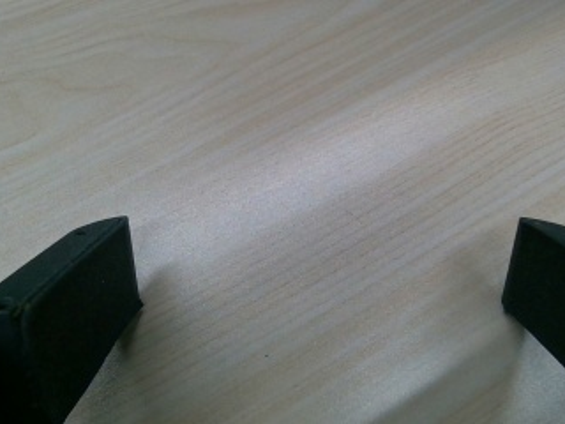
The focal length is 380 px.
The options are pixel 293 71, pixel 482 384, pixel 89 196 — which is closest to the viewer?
pixel 482 384

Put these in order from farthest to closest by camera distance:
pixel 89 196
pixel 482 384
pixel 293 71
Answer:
pixel 293 71, pixel 89 196, pixel 482 384

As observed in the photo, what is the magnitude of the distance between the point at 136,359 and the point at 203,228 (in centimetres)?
3.7

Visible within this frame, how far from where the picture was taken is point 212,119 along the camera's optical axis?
0.124 metres

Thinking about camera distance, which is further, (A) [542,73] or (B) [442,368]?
(A) [542,73]

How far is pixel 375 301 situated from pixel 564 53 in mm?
117

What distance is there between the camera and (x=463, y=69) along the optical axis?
132 millimetres

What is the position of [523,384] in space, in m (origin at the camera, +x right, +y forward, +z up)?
(0.057, 0.089, -0.040)

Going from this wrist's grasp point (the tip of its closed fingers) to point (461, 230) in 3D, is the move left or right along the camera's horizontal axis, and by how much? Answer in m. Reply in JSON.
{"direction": "right", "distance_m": 0.040}

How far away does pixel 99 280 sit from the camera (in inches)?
2.81

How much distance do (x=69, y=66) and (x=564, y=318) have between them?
0.159 m

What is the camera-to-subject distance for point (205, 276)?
0.101 meters

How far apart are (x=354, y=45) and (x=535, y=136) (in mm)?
68

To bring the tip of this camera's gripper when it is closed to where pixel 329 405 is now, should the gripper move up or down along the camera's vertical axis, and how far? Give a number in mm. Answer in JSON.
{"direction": "down", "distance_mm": 37}

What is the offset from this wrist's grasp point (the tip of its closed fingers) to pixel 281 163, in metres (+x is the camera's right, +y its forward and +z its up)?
(-0.010, 0.003, 0.022)

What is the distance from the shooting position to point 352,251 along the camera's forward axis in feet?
0.340

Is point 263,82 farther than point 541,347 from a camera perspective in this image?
Yes

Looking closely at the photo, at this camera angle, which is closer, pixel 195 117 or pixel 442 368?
pixel 442 368

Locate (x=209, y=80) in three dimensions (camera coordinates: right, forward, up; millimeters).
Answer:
(-25, 131, 45)

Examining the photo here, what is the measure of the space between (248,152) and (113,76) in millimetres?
57

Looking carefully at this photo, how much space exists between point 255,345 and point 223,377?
0.034ft

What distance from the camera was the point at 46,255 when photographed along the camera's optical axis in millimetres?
67

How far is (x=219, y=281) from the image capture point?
10.1 cm

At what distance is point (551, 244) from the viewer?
0.073 m

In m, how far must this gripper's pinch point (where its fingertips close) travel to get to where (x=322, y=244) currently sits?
0.009

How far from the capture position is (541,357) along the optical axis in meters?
0.092

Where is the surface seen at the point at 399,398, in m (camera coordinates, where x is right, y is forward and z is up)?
(0.027, 0.088, -0.043)
